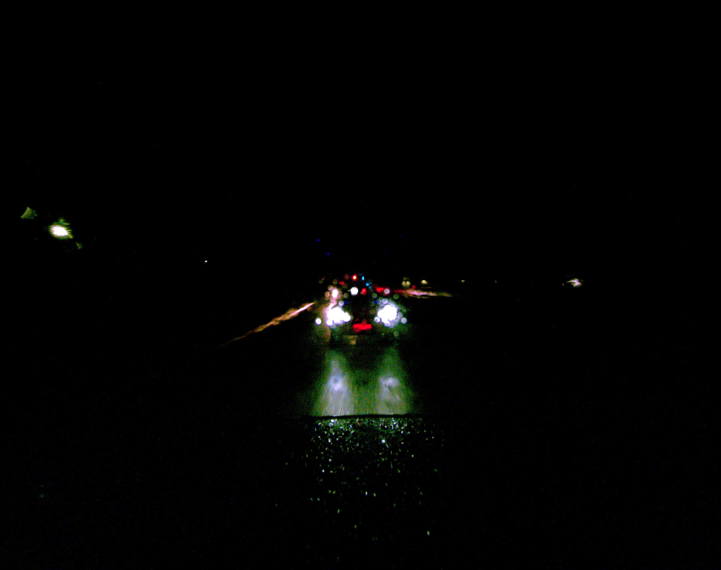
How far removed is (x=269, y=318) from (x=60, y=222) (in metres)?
56.6

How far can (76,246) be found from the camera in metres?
42.5

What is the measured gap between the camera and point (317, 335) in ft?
29.3

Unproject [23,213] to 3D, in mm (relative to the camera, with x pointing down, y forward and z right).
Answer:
(-7692, 26239, -35051)

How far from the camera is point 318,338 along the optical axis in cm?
833

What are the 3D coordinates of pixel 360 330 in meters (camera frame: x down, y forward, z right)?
(1.14, 6.73, -0.03)

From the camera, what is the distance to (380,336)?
8284mm

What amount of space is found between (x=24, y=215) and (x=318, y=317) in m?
36.4

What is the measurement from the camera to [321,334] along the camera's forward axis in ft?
29.7

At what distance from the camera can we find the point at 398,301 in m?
24.5

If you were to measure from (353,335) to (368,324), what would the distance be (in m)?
0.53

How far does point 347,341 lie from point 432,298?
2208cm

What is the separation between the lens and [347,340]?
6747 millimetres

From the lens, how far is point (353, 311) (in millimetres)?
7077

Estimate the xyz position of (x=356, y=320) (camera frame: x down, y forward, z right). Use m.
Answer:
(0.87, 6.80, -0.14)

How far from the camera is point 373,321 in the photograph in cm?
746
